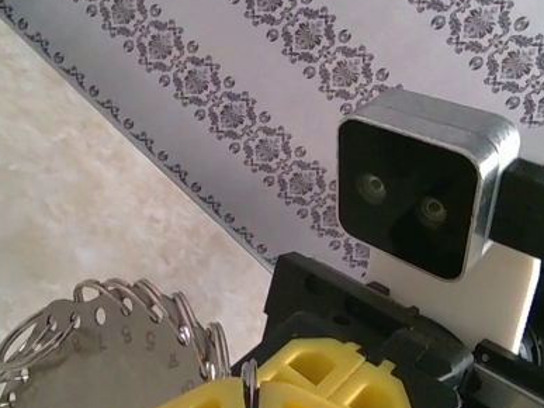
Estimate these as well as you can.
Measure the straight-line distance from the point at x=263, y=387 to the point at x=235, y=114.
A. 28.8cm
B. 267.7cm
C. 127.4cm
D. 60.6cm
D
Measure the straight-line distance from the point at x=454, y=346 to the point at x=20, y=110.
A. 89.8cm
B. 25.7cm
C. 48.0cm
C
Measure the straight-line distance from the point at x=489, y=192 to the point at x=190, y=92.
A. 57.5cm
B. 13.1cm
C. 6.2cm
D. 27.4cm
A
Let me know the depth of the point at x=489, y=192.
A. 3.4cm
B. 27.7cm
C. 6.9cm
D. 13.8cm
D
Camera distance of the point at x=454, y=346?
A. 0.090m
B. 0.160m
B
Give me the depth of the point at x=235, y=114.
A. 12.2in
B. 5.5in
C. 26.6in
C
